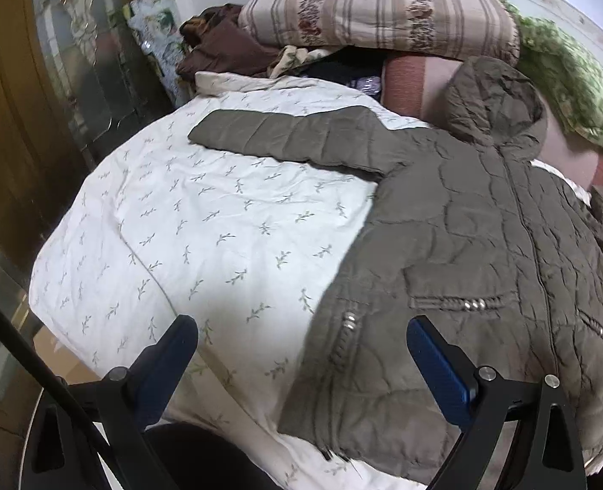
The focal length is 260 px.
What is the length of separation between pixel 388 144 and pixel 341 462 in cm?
40.9

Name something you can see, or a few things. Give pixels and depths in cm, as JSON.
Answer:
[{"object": "white leaf-print bed sheet", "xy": [202, 230], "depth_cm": 32.2}, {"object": "olive quilted hooded jacket", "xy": [475, 248], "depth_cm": 26.3}]

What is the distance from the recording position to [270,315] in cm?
24.8

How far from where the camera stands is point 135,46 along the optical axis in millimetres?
592

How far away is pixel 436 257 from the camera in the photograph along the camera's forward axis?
0.261 m

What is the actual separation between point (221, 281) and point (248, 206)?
11.9 cm

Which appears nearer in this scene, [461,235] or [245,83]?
[461,235]

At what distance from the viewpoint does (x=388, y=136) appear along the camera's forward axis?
0.380m

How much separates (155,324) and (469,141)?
0.621m

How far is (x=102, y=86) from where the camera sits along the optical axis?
23.14 inches

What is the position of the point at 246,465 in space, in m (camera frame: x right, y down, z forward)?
(-0.046, 0.182, 0.156)

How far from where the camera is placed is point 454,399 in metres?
0.062

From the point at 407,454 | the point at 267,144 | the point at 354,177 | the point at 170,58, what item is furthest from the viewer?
the point at 170,58

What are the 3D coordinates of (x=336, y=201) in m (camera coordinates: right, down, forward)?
(0.047, -0.059, 0.355)

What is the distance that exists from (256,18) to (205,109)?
0.305 metres

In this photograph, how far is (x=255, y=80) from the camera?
0.587 meters

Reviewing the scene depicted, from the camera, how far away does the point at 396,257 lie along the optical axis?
267mm

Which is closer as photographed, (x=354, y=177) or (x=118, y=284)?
(x=118, y=284)
